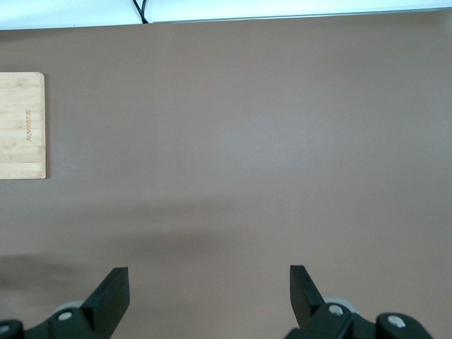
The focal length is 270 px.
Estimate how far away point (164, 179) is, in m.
0.62
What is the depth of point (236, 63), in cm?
62.0
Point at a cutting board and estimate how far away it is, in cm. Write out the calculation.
Position in the image: (22, 111)
Edge pixels: (22, 73), (22, 178)
Span in the image = 178 - 73 = 105 px
Physical span ~ 23.6 cm
Distance from the camera = focal length * physical span / span in the image = 270 * 23.6 / 105 = 60.7 cm
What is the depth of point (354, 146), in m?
0.62
